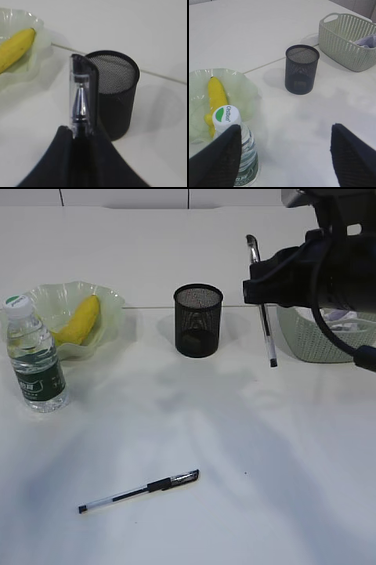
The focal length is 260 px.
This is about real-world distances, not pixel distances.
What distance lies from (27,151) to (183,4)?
502 millimetres

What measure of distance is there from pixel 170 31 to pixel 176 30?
0.045 ft

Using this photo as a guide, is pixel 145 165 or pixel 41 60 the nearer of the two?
pixel 145 165

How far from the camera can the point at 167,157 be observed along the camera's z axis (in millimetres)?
374

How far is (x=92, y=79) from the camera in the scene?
11.1 cm

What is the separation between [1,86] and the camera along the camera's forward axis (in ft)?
1.463

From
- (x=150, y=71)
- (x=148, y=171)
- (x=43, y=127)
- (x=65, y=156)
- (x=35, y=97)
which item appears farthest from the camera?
(x=150, y=71)

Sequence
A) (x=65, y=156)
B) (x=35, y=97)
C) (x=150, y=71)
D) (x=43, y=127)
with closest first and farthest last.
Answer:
(x=65, y=156), (x=43, y=127), (x=35, y=97), (x=150, y=71)

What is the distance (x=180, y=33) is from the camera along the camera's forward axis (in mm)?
561

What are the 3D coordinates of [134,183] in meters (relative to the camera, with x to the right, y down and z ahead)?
(0.011, 0.025, 0.076)

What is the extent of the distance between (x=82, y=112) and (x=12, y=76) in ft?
1.098

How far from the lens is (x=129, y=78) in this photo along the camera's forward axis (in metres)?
0.367

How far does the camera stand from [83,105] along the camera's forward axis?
0.369ft

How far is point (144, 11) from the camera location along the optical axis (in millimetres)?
619

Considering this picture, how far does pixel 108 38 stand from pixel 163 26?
5.04 inches

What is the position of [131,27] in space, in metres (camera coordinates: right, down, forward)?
(0.084, -0.145, 0.578)

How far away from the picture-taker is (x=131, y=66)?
357 mm

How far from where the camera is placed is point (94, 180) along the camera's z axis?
0.091m

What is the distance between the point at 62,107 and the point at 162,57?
22.1cm

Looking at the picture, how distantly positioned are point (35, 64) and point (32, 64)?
0.048m

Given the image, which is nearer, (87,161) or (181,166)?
(87,161)

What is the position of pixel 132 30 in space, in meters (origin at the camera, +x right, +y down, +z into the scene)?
(0.084, -0.137, 0.570)

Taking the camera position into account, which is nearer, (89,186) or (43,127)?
(89,186)
